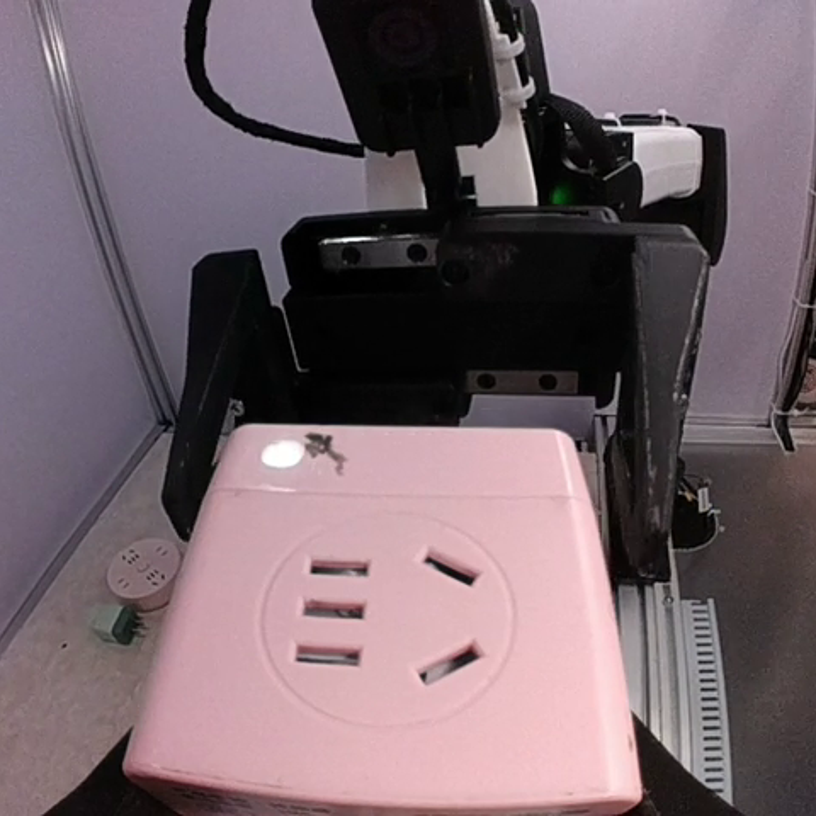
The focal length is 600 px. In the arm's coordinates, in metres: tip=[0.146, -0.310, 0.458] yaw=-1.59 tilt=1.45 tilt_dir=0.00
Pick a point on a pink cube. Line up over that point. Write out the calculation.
Pink cube: at (391, 641)
Where the gripper would land: (380, 706)
Offset right in the image ≈ 0.006 m
Offset up in the image ≈ -0.013 m (measured parallel to the ground, though from here the point appears above the landing spot)
Image right, in the arm's axes = (cos(yaw), sin(yaw)) = (cos(-1.59), sin(-1.59)) = (-0.019, -1.000)
Image up, in the arm's axes = (-sin(yaw), cos(yaw)) = (1.000, -0.019)
Move = offset right * image right + offset up * image up = 0.006 * (-0.019, -1.000) + (-0.013) * (1.000, -0.019) = (-0.013, -0.006) m
Target = tip + move = (0.146, -0.310) + (-0.013, -0.006) = (0.133, -0.316) m
Length of the move = sqrt((-0.013)^2 + (-0.006)^2) = 0.014 m
Lined up before the move (within 0.02 m)? 0.014 < 0.02, so yes
